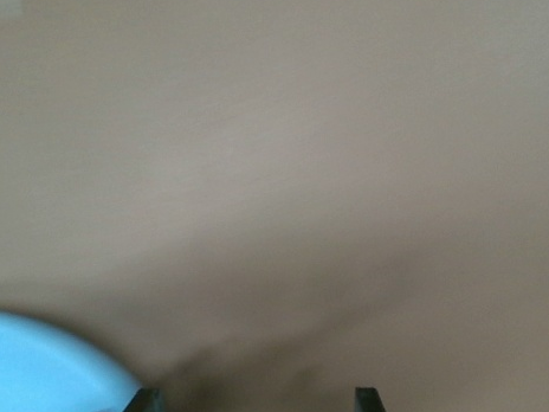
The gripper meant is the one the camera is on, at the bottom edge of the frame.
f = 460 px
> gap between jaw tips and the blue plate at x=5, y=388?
Approx. 0.130 m.
